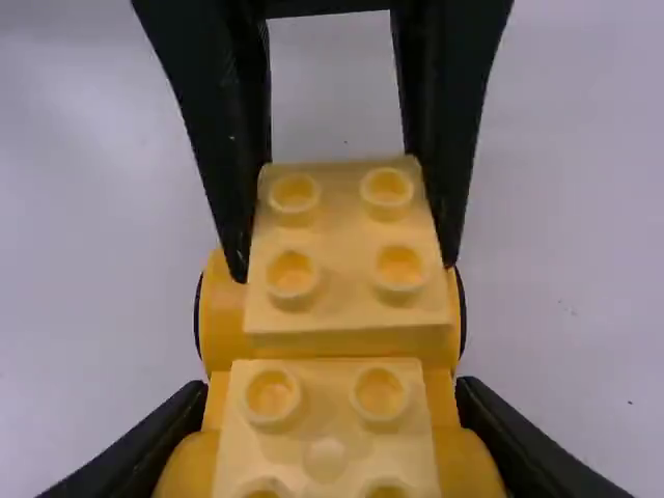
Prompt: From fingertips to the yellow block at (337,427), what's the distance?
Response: It's 3.8 cm.

